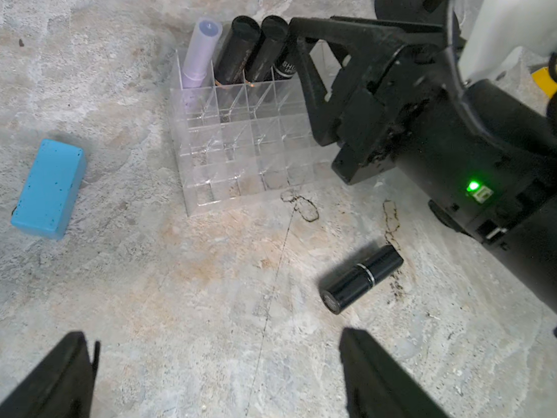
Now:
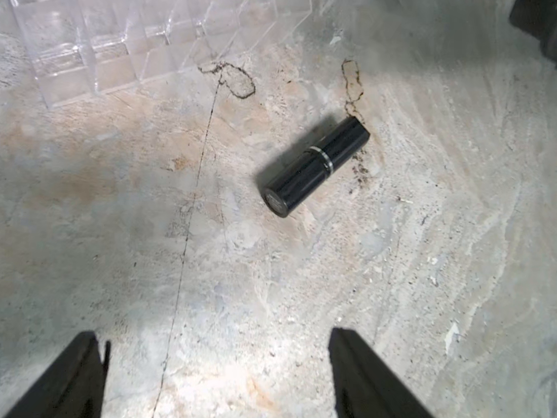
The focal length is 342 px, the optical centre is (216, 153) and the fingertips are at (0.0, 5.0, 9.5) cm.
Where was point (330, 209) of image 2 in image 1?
[371, 314]
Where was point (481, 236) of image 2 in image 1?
[503, 359]
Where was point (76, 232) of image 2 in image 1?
[198, 301]
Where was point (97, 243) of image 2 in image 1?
[209, 312]
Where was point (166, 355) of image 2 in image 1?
[248, 404]
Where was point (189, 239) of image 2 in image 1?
[268, 319]
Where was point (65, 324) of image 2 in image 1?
[186, 366]
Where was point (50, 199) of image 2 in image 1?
[184, 276]
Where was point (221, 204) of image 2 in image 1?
[291, 297]
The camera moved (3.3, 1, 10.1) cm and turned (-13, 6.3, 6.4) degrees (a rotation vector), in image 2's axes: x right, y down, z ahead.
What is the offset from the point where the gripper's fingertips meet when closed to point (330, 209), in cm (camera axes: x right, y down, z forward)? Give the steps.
Match in image 1: (371, 314)
Lens distortion: small
With the camera's turn undone = (371, 314) rotated by (13, -6.3, -6.4) degrees = (330, 209)
Parallax in x = 330 - 330 = 0 px, too small to triangulate
Estimated depth ~ 21.4 cm
Right of the camera ~ 7.1 cm
Down from the camera ~ 3.2 cm
From the fingertips = (right, down, depth) - fingertips = (7.1, 3.2, 21.4) - (0.0, 5.0, 9.5) = (7.1, -1.8, 11.9) cm
Between the fingers? no
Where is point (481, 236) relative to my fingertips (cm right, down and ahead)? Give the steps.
Match in image 1: (503, 359)
Lens distortion: small
With the camera's turn undone = (503, 359) rotated by (13, -6.3, -6.4) degrees = (437, 229)
Parallax in x = 437 - 481 = -44 px
Pixels from centre = 437 - 216 = 221 px
Depth = (focal length * move right - pixels from centre * move ahead) / parallax = (342 * 3.3 - 221 * 10.1) / (-44) = (1128.6 - 2232.1) / (-44) = -1103.5 / (-44) = 25.1 cm
Right of the camera ~ 19.5 cm
Down from the camera ~ 5.7 cm
From the fingertips = (right, down, depth) - fingertips = (19.5, 5.7, 25.1) - (0.0, 5.0, 9.5) = (19.5, 0.7, 15.6) cm
Between the fingers? no
